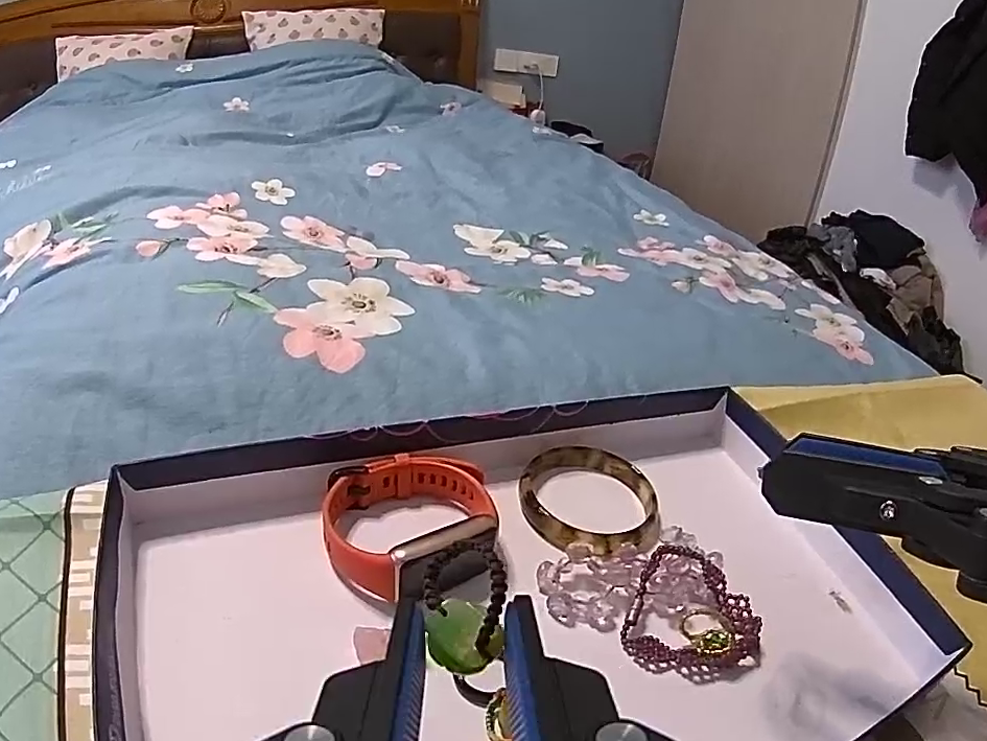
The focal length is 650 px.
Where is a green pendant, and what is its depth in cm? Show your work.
Pixel: (450, 631)
Endpoints: (459, 600), (467, 674)
Apparent size = √((467 − 459)² + (674 − 600)²) = 74 px
Real size ≈ 1.5 cm
Distance from the camera = focal length × real size ÷ apparent size = 650 × 1.5 ÷ 74 = 13.2 cm
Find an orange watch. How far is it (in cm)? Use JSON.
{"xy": [392, 575], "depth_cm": 21.2}
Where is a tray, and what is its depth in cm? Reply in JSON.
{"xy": [224, 618], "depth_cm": 21.0}
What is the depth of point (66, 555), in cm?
22.0
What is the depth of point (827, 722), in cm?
19.7
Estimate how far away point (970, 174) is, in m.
1.04
